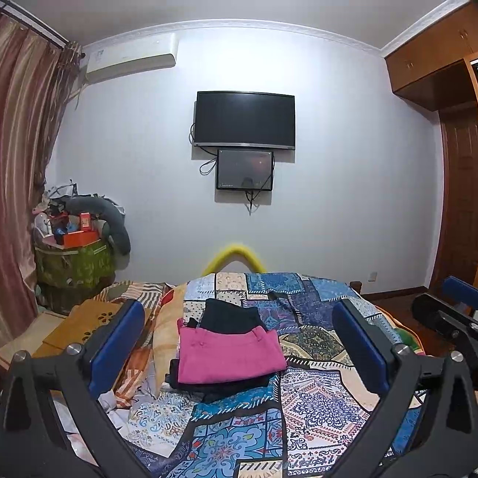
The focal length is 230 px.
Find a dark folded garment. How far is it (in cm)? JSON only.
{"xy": [230, 313], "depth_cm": 67.7}
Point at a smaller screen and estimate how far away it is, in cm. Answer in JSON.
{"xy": [245, 170], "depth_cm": 153.4}
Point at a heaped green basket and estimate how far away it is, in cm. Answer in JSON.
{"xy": [75, 265], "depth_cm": 123.0}
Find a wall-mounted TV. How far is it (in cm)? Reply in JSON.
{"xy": [245, 120], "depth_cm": 147.1}
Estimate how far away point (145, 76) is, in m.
1.419
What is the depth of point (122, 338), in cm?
8.8
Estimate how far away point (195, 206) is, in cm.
165.4
